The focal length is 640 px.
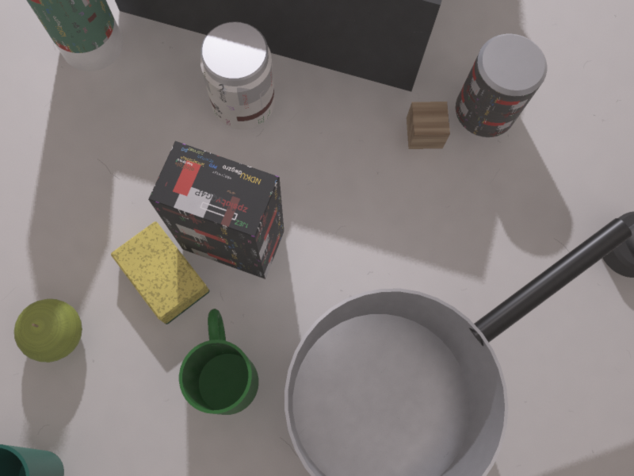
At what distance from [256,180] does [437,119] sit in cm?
26.5

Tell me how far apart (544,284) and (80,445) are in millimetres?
491

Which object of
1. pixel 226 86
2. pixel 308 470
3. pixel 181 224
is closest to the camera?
pixel 308 470

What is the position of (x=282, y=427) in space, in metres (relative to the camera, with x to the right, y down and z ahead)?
(-0.036, 0.198, 0.672)

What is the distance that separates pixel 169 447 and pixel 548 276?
41.5cm

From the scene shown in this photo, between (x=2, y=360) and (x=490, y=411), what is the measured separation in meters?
0.507

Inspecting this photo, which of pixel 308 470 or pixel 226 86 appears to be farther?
pixel 226 86

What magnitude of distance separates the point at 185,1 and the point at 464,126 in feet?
1.175

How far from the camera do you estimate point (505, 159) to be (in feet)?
2.499

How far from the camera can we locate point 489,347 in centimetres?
58.5

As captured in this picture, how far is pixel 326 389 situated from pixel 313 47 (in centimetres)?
39.3

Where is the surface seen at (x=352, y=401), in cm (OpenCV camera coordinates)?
(3.7, 17.3, 67.7)

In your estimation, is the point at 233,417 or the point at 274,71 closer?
the point at 233,417

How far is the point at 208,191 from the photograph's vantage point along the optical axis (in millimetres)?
561

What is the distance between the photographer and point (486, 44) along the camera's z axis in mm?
680

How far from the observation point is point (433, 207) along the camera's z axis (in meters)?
0.743

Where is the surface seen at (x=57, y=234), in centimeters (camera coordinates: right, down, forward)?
(-29.3, -0.4, 72.3)

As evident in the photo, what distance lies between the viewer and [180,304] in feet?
2.197

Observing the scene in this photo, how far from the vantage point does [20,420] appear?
2.189 feet

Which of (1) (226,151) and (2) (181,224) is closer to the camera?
(2) (181,224)

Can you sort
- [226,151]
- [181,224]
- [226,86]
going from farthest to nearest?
[226,151], [226,86], [181,224]

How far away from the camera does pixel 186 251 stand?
0.721 meters

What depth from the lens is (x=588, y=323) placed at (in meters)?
0.710
